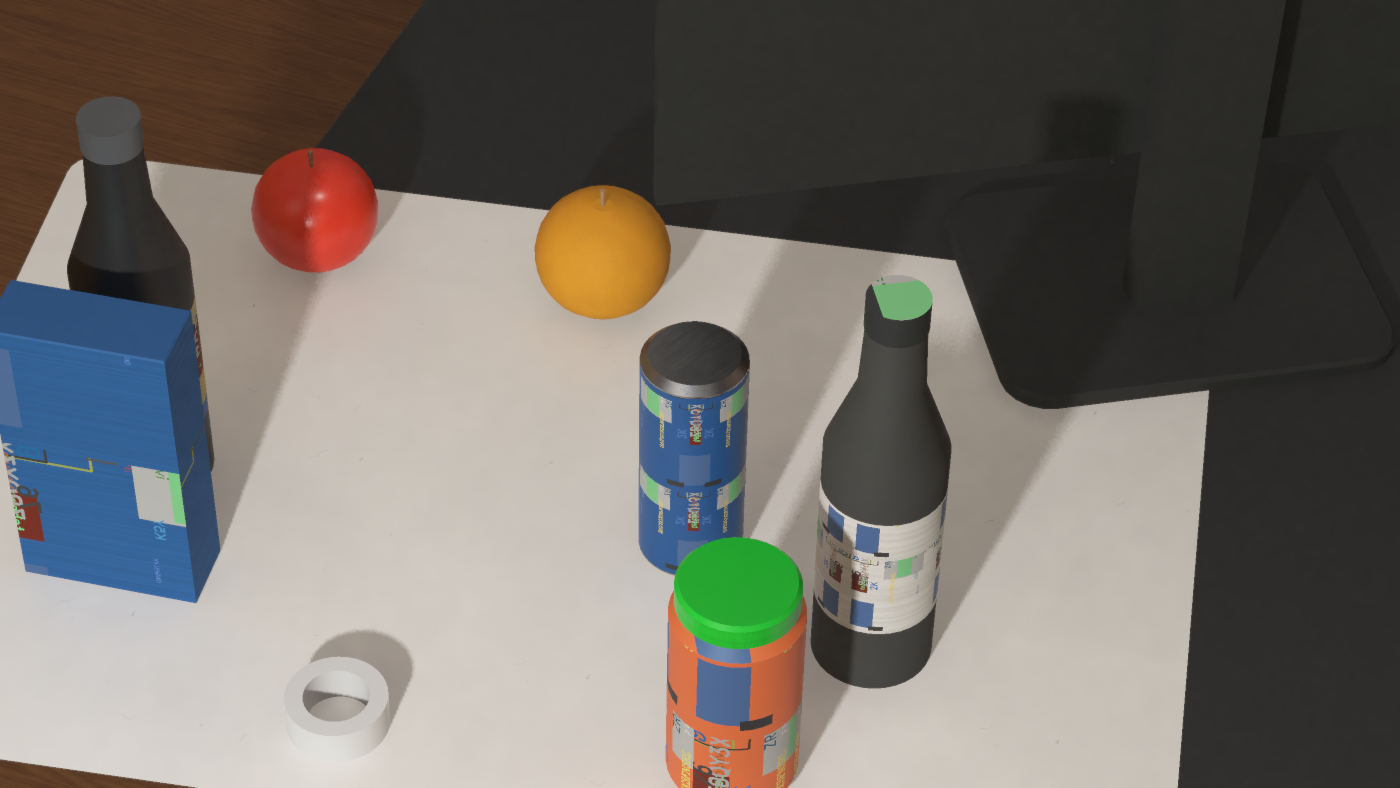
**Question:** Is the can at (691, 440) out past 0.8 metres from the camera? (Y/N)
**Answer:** Y.

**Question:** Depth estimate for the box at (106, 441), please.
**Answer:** It's roughly 1.56 metres from the lens.

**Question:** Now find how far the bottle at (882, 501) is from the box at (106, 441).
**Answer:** My estimate is 0.37 metres.

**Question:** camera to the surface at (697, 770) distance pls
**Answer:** I'd say 1.52 metres.

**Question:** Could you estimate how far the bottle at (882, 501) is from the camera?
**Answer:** About 1.51 metres from the camera.

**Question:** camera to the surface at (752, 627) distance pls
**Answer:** 1.45 metres or so.

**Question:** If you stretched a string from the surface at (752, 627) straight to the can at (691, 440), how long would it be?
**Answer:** 0.15 metres

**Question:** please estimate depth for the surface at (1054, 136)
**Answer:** About 1.71 metres.

